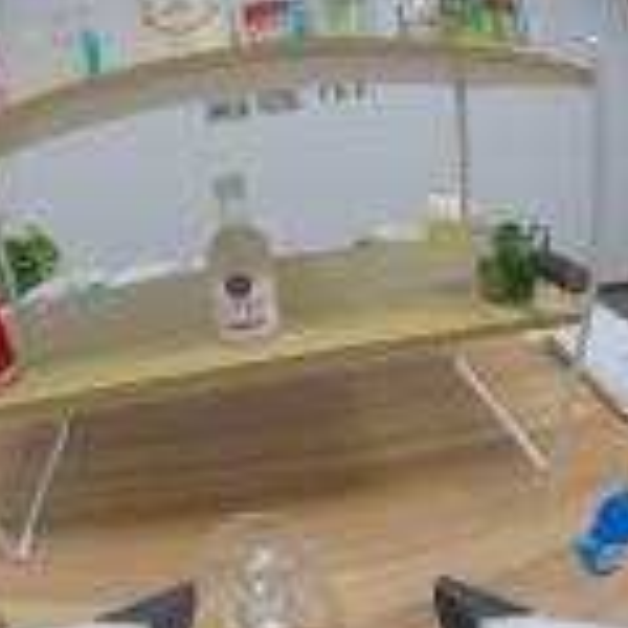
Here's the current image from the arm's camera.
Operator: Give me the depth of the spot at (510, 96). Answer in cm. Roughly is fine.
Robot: About 201 cm.
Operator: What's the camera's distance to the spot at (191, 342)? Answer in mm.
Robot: About 287 mm.
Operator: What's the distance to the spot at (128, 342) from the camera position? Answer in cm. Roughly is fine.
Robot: About 30 cm.
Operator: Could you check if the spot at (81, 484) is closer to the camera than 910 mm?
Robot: Yes.
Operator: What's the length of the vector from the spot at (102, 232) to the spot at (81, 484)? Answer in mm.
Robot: About 1816 mm.
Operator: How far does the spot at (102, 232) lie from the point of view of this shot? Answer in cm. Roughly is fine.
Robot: About 195 cm.
